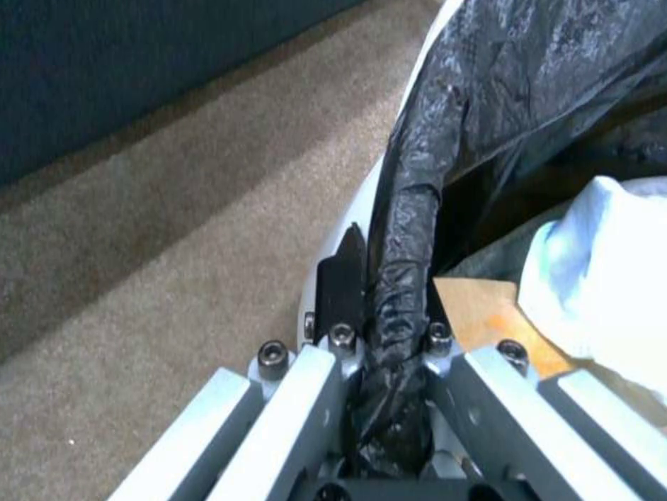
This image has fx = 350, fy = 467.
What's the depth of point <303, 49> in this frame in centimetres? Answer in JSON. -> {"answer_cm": 57.4}
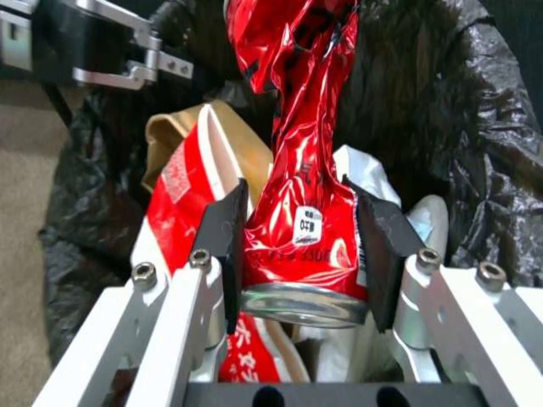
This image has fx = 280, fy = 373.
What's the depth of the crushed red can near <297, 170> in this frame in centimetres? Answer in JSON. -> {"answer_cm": 11.6}
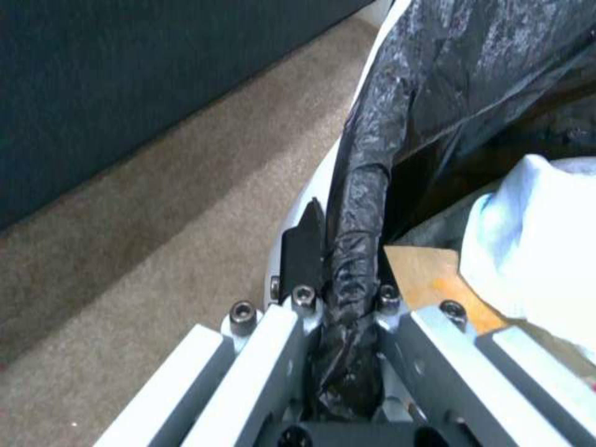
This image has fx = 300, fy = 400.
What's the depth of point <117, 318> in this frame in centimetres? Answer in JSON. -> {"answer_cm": 38.1}
